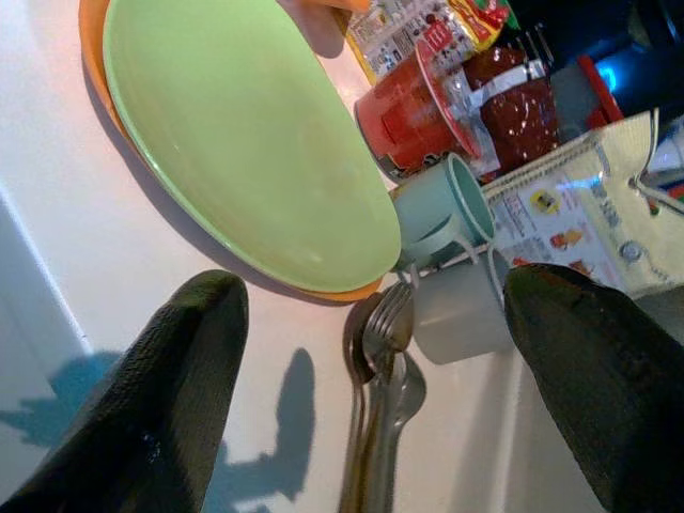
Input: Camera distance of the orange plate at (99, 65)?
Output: Approximately 17 cm
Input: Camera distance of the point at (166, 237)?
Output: Approximately 19 cm
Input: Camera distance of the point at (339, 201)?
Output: Approximately 30 cm
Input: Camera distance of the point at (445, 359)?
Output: Approximately 35 cm
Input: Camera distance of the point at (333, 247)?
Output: Approximately 27 cm
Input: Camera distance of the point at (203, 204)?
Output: Approximately 19 cm
